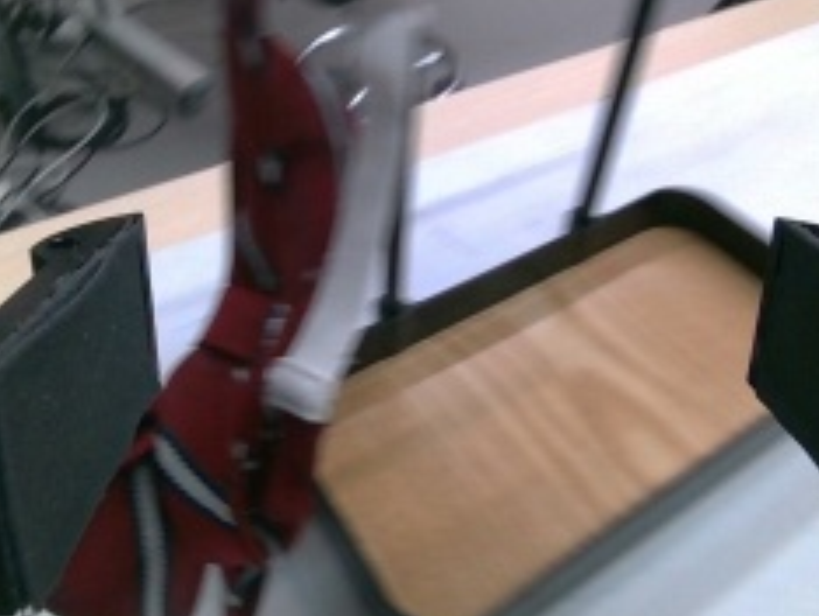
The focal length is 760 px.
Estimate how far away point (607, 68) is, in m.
0.481
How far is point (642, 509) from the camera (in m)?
0.212
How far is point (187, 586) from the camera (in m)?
0.164
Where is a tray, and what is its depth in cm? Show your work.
Location: (551, 407)
Opposite edges: (482, 277), (634, 537)
Size in pixels = √((634 − 482)² + (537 − 277)²) = 301 px
Real size ≈ 10.4 cm
Distance = focal length × real size ÷ size in pixels = 760 × 10.4 ÷ 301 = 26.3 cm
